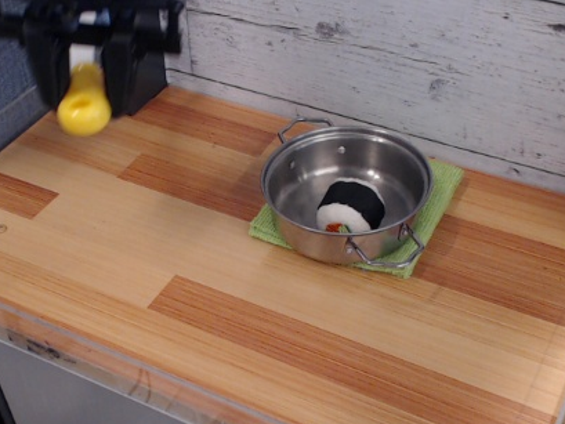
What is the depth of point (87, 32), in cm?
43.5
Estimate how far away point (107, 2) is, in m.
0.417
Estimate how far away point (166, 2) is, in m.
0.425
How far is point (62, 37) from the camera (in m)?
0.438
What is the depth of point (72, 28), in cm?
43.5
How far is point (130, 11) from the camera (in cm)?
42.0
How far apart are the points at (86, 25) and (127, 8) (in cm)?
3.1
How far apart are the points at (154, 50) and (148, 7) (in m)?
0.025
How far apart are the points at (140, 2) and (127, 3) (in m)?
0.006
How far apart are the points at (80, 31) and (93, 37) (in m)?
0.007
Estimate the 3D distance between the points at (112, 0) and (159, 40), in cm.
3.0
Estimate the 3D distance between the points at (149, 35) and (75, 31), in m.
0.039
